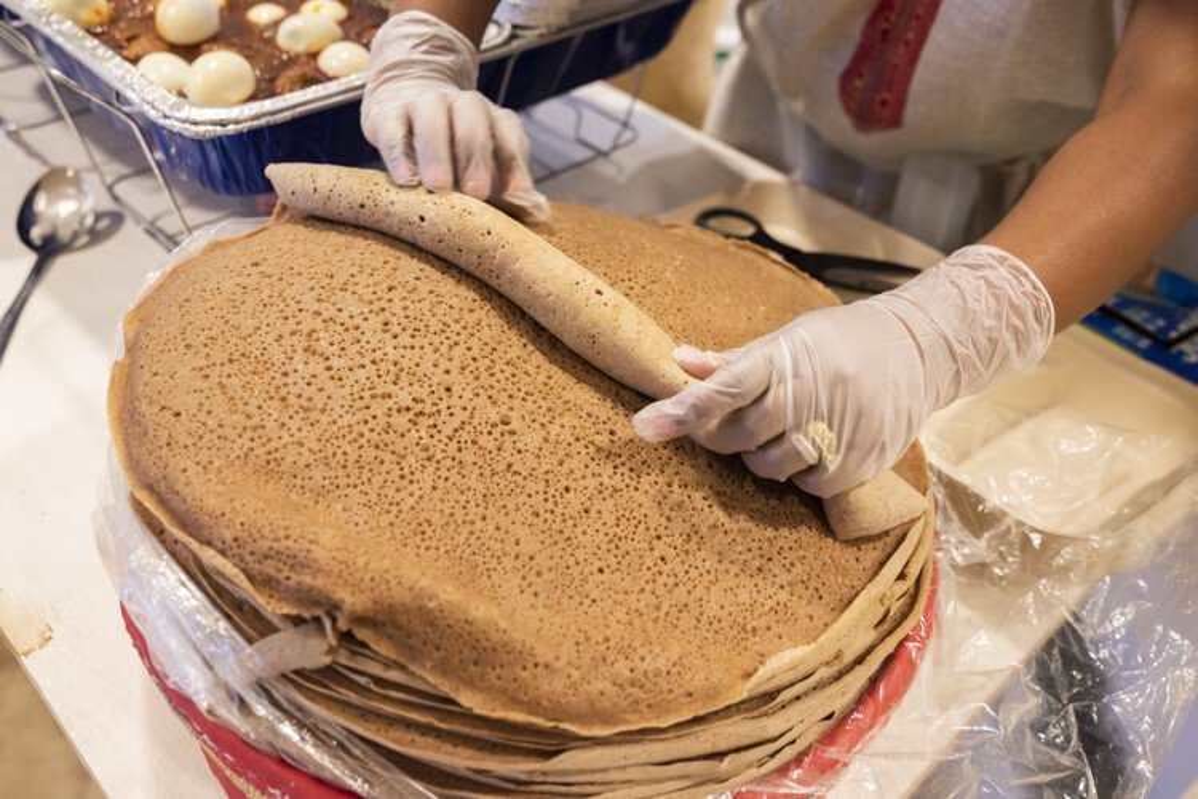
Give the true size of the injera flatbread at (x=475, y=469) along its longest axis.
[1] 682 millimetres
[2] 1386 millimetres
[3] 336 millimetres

3

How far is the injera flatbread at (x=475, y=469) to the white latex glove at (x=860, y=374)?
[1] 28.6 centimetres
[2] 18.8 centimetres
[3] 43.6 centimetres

2

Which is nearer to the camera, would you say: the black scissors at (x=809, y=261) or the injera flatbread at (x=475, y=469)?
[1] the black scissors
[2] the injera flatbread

2

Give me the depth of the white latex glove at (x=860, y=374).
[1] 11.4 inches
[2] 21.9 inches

2

